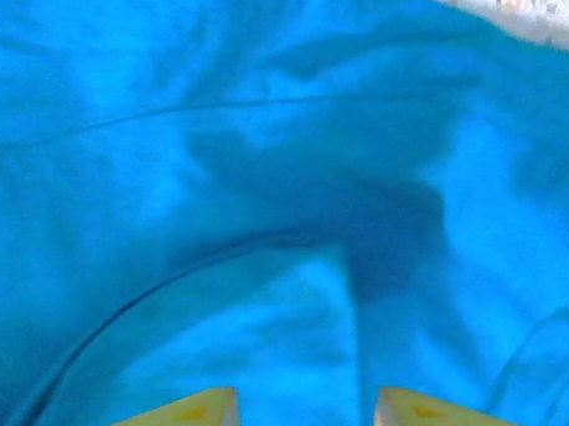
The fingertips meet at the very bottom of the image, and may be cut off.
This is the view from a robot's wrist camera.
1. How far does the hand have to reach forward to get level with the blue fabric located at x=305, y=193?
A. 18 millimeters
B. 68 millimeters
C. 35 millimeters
B
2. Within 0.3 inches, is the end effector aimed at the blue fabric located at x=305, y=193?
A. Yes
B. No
B
